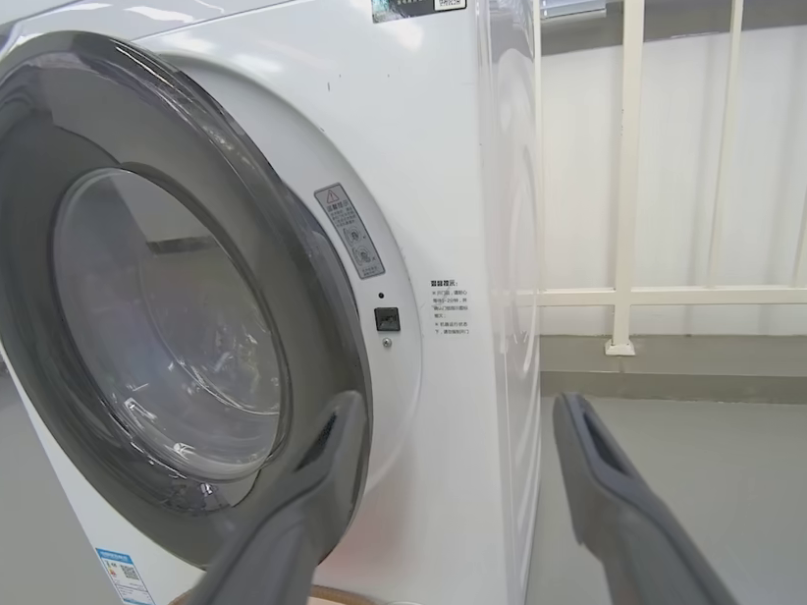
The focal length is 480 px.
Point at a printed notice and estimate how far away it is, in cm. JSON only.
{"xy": [450, 298], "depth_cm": 39.5}
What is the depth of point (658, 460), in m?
0.993
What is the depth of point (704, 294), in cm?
122.5
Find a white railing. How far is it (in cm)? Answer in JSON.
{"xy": [624, 296], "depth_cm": 126.6}
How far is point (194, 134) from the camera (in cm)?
32.6
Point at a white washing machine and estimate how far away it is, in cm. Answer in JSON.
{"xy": [228, 150], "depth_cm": 32.3}
